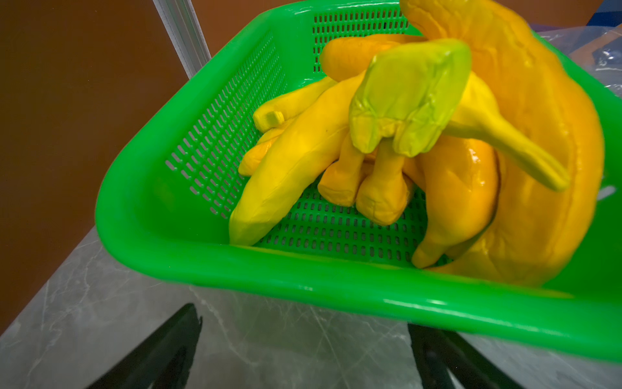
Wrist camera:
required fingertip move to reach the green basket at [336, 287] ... 1.0 centimetres right, 3.2 centimetres up, 1.4 centimetres back
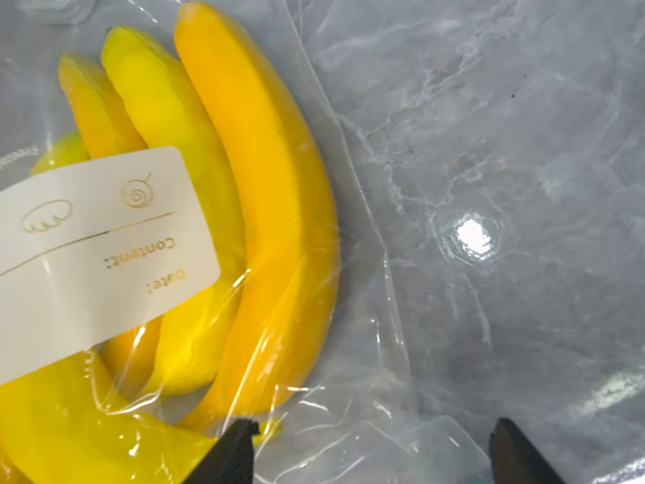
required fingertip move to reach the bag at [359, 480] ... 0.6 centimetres left, 6.6 centimetres down, 3.1 centimetres forward
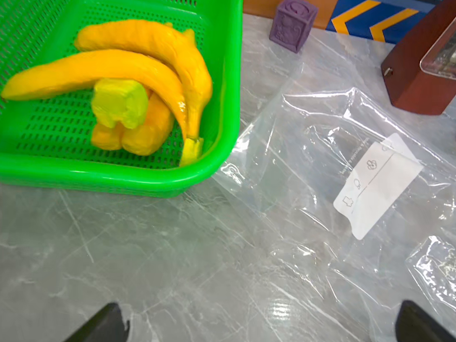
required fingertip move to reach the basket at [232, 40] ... 3.2 centimetres left, 5.6 centimetres up, 25.9 centimetres forward
